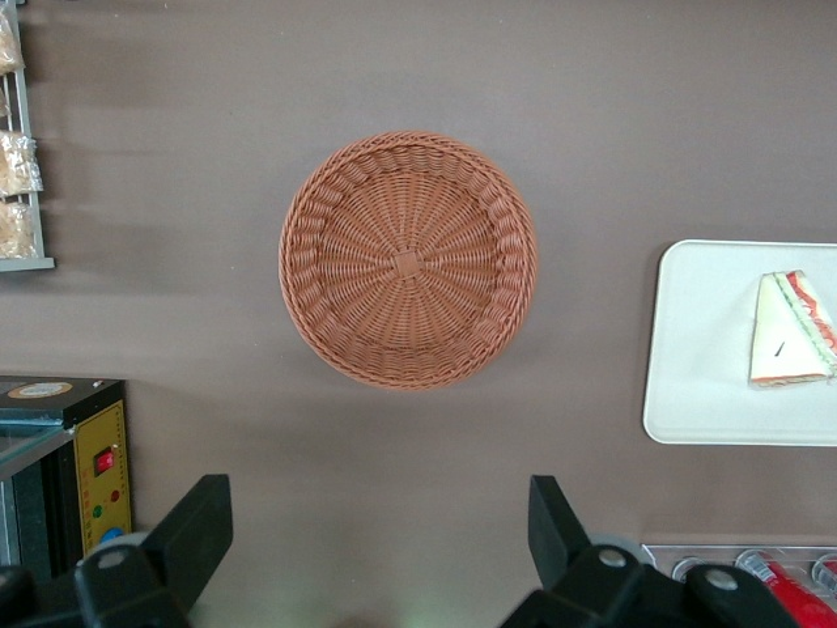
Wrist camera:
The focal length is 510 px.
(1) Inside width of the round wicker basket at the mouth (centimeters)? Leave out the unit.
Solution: 27
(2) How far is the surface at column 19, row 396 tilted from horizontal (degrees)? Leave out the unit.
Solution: 89
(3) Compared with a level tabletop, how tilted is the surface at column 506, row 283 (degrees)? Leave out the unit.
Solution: 51
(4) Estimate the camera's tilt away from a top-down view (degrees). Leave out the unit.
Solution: 9
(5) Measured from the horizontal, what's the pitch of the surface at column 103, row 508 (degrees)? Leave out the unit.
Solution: 88
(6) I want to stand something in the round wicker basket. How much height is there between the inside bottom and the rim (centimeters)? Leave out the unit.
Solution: 4
